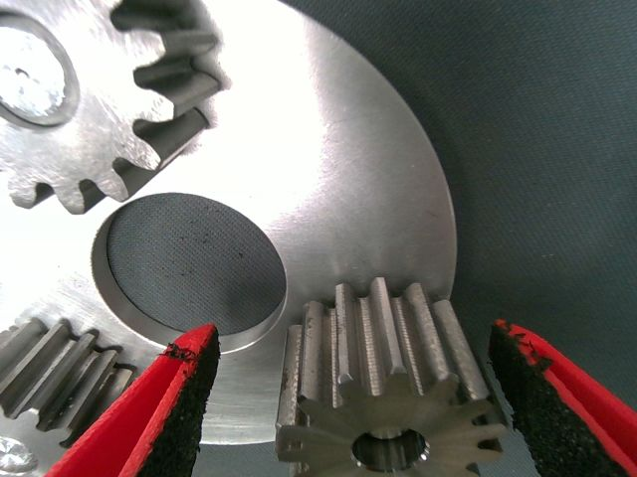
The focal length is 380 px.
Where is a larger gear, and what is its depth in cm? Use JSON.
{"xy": [103, 89], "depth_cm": 5.9}
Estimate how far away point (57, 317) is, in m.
0.104
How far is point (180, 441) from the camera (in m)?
0.073
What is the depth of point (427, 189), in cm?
8.8
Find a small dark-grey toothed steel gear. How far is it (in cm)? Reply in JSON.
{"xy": [385, 392], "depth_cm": 7.4}
